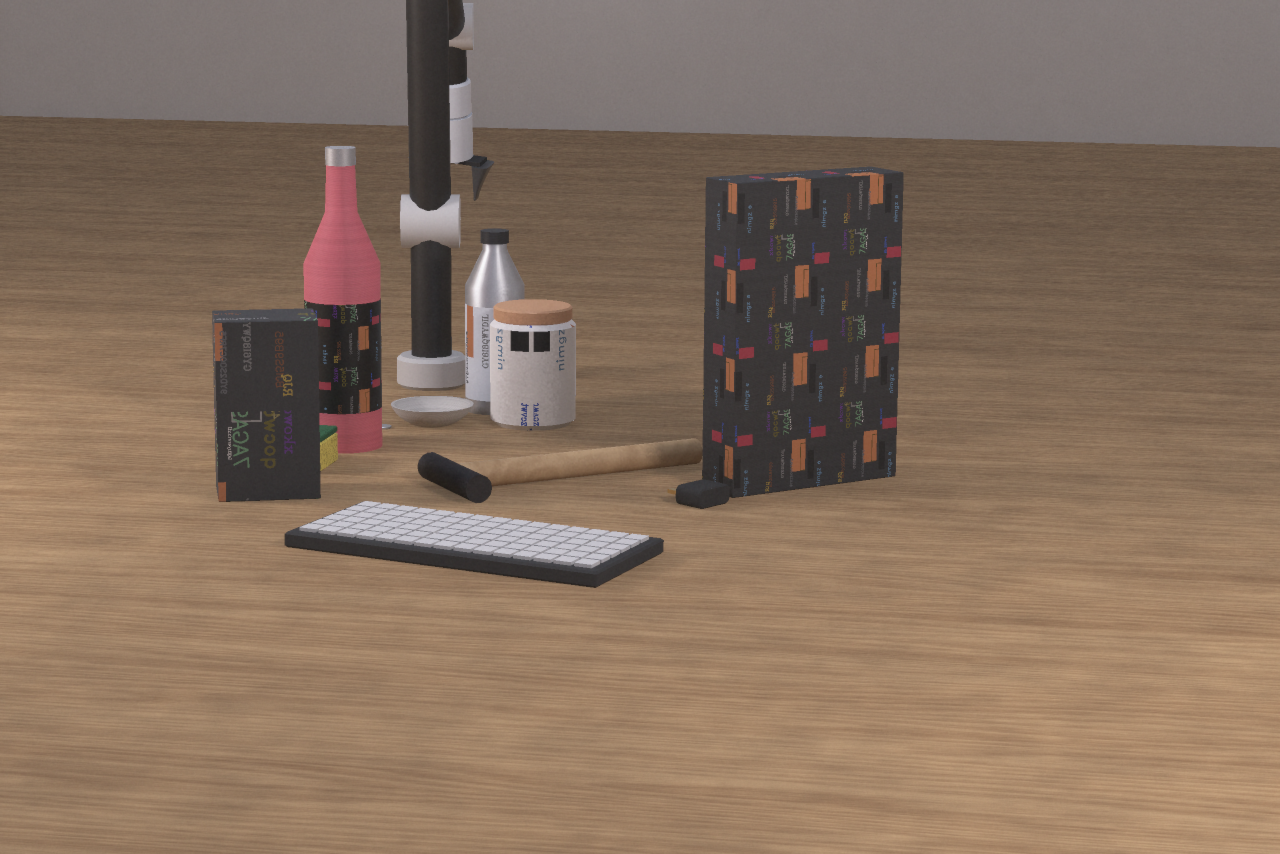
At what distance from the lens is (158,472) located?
2733 mm

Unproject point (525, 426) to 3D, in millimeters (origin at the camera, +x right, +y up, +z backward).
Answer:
(-118, 1, -2931)

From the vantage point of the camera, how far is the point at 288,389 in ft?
8.543

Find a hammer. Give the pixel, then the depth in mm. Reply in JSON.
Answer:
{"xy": [553, 466], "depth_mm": 2698}

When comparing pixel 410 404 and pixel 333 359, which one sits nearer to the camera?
pixel 333 359

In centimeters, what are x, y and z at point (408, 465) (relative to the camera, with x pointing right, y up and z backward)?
(-22.6, -3.8, -277.2)

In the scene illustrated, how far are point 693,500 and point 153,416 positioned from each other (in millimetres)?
691

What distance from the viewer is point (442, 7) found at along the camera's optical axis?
303.6 cm

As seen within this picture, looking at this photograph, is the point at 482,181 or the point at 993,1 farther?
the point at 993,1

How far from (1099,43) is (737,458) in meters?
3.270

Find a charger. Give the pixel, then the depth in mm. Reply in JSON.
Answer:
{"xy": [701, 494], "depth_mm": 2596}

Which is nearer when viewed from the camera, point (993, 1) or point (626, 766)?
point (626, 766)

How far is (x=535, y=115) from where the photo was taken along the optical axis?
19.419 feet

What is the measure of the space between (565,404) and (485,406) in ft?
0.366

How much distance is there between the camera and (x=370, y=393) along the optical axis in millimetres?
2823

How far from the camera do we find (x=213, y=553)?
7.969 feet

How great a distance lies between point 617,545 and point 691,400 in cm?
71.8

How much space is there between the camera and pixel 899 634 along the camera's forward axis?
86.57 inches

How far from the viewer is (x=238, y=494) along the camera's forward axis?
261.5 cm
